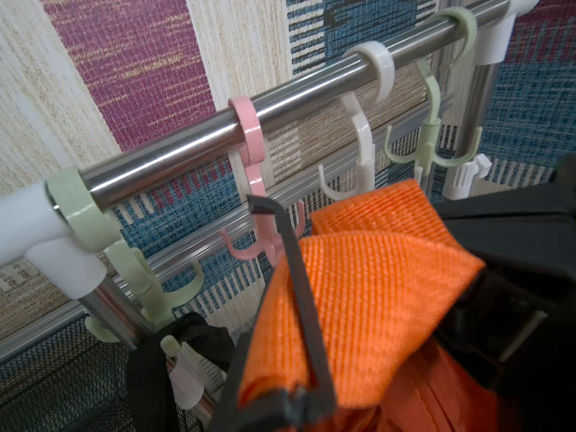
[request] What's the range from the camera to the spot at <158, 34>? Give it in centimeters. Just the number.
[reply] 25
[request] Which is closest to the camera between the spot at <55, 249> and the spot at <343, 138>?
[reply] spot at <55, 249>
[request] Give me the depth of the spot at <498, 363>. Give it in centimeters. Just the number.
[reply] 10
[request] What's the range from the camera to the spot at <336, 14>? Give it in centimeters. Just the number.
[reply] 39
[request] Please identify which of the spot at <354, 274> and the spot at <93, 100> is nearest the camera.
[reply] spot at <354, 274>
